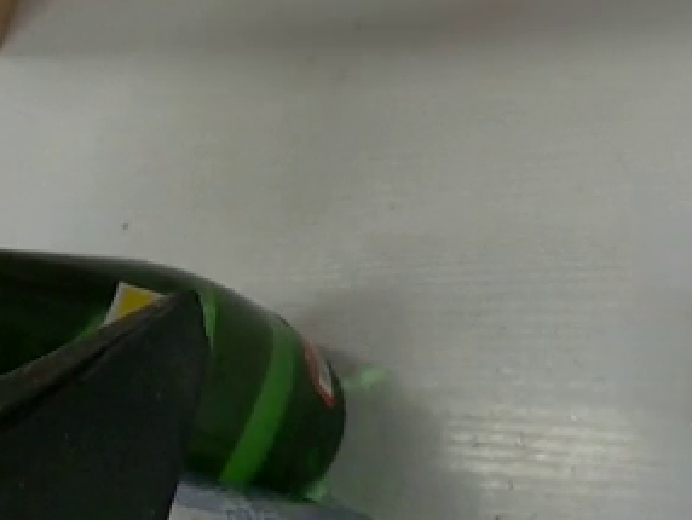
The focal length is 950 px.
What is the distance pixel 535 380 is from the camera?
0.315 meters

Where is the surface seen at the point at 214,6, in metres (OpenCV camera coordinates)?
(-0.059, -0.117, 0.444)

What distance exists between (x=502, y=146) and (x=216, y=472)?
155mm

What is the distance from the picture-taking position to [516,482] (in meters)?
0.307

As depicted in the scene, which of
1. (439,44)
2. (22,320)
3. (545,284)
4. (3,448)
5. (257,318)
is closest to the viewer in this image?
(3,448)

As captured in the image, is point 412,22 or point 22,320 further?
point 412,22

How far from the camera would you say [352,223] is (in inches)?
14.55

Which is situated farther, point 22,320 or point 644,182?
point 644,182

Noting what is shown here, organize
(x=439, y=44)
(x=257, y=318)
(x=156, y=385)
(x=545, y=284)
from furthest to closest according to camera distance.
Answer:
(x=439, y=44)
(x=545, y=284)
(x=257, y=318)
(x=156, y=385)

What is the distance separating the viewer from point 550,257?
1.075 ft

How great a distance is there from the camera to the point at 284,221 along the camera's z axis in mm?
384

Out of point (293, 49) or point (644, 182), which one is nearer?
point (644, 182)

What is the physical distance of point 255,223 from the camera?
0.390 meters

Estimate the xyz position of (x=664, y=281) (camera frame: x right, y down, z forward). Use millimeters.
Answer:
(106, 7, 306)

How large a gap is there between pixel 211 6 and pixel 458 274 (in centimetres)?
18.9

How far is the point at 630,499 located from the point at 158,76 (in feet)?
0.919

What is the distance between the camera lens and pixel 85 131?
1.479ft

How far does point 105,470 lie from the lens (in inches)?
4.75

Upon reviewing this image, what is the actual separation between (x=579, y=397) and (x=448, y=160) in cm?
10.5

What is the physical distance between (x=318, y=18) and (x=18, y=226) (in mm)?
163

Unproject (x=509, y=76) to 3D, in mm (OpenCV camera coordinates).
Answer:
(63, -71, 360)

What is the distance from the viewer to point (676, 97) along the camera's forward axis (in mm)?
325

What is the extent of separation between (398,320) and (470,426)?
0.160 feet
